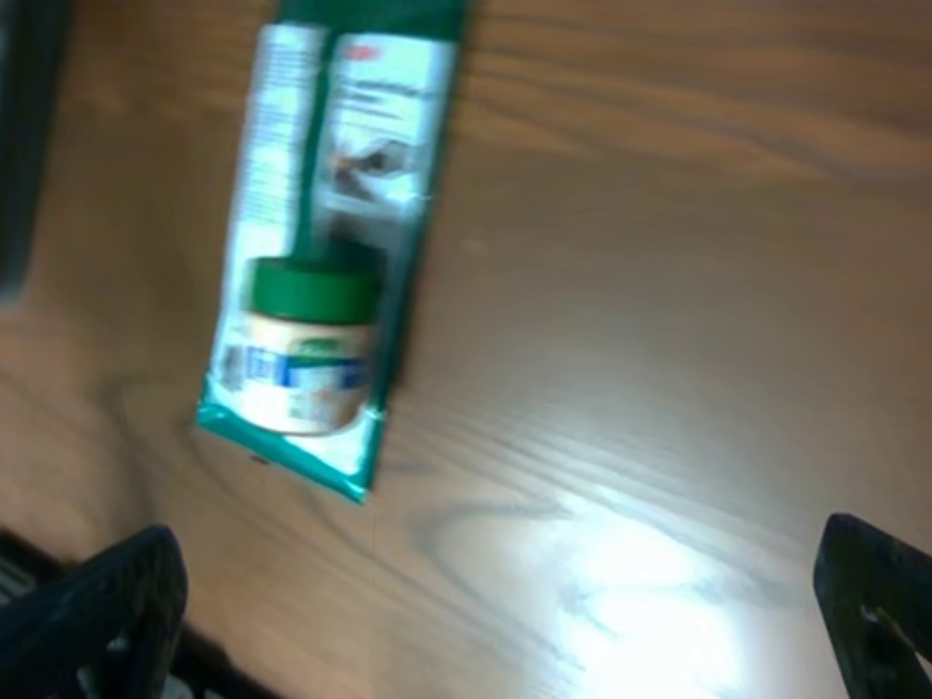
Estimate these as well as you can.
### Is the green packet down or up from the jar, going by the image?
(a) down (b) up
(b) up

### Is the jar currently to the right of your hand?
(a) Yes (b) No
(b) No

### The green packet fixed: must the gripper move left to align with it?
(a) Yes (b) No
(a) Yes

